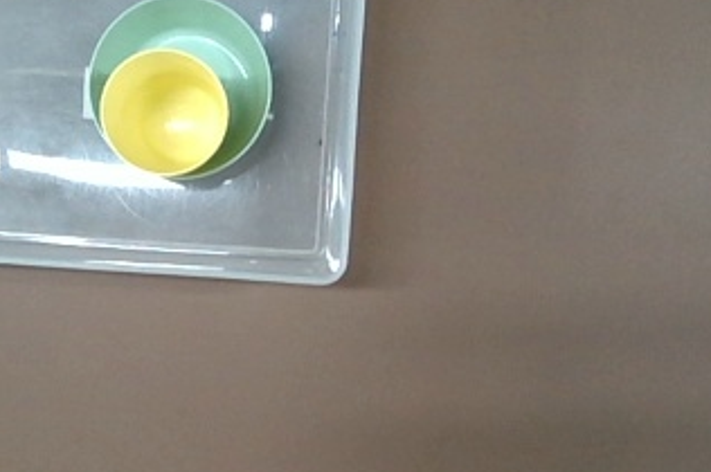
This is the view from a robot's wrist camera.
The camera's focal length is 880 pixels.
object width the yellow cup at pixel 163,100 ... 3.0 inches
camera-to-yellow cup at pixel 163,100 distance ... 20.8 inches
